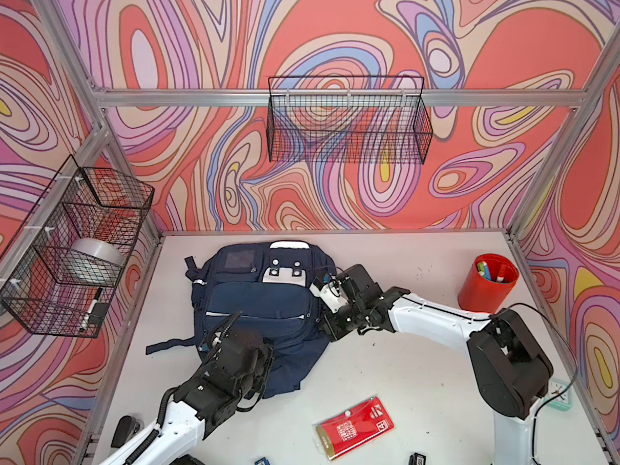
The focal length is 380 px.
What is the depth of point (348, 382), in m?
0.912
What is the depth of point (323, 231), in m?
1.280
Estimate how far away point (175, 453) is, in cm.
52.2
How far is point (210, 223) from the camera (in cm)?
125.1
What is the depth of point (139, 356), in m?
0.944
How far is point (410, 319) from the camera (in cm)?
65.2
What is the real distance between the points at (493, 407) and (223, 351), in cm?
42.0
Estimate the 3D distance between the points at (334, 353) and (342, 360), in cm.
3.7
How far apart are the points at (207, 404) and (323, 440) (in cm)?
34.9
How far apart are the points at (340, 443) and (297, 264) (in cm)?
45.1
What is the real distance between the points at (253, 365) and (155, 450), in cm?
20.3
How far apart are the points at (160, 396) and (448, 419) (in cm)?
63.3
